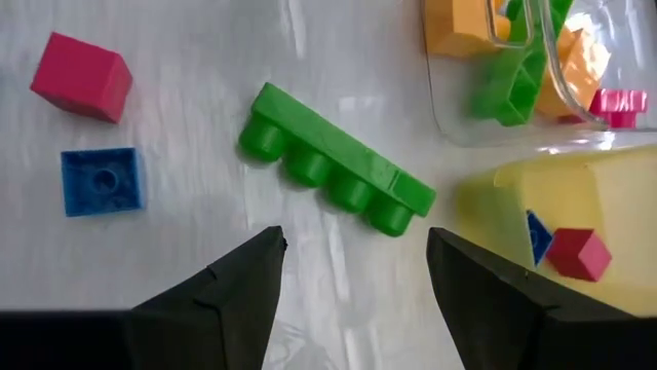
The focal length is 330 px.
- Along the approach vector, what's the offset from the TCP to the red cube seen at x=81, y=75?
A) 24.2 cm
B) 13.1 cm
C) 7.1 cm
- C
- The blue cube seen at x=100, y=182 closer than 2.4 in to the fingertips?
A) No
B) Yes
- A
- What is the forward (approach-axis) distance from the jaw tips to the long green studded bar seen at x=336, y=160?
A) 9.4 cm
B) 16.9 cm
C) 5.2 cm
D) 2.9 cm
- A
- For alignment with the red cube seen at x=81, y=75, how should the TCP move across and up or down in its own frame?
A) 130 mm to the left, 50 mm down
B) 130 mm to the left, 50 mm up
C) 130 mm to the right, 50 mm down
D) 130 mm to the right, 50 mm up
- B
